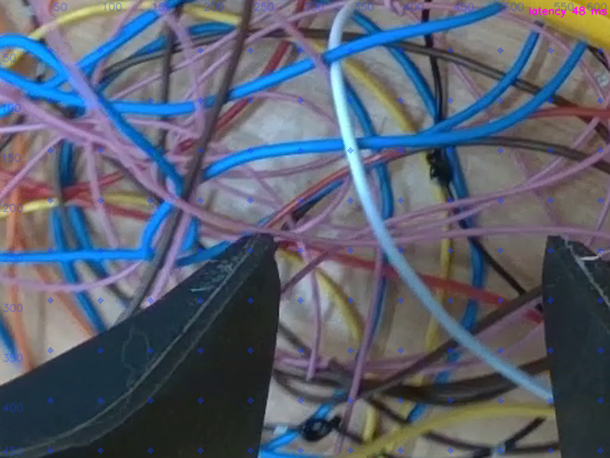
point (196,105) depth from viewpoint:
7.1 in.
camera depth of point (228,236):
7.2 in.
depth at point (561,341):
4.8 in.
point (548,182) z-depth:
6.4 in.
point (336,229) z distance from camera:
6.9 in.
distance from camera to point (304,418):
7.2 in.
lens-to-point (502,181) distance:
6.5 in.
